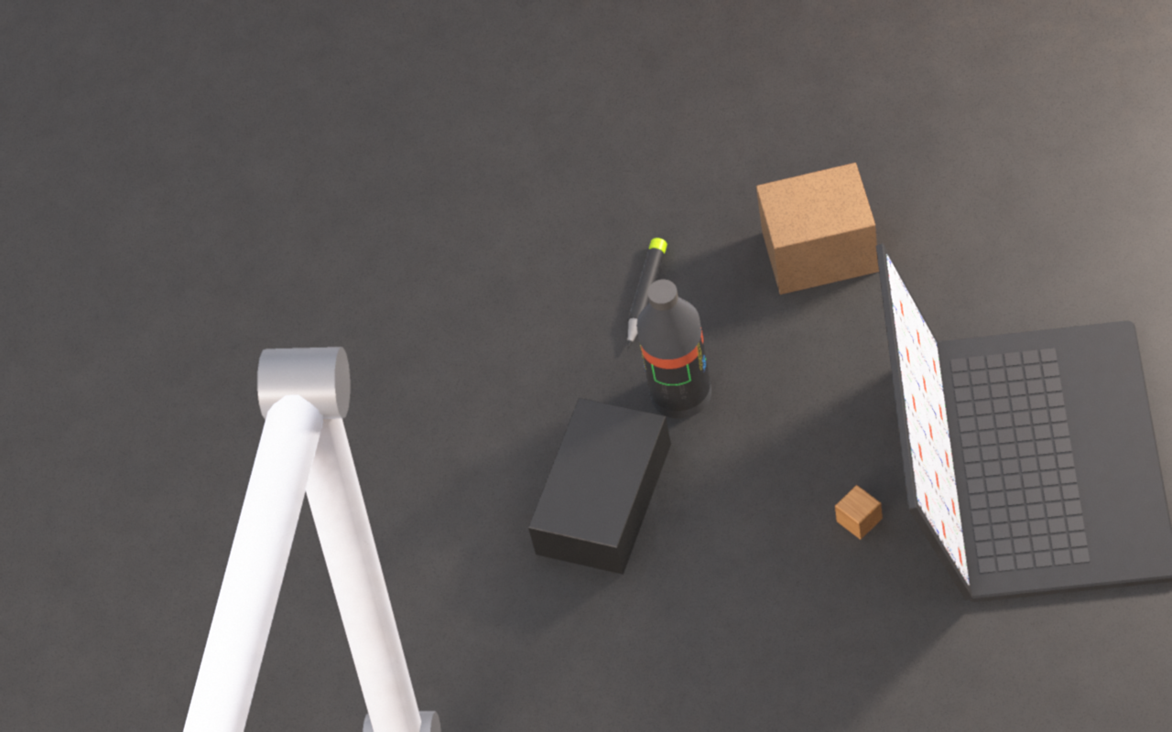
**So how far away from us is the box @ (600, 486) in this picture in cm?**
Its depth is about 315 cm.

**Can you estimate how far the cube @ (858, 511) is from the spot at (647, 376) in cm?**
27 cm

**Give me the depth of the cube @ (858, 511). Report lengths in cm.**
About 312 cm from the camera.

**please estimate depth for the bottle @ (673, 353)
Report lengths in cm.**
That's 315 cm.

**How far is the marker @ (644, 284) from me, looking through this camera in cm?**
333 cm from the camera.

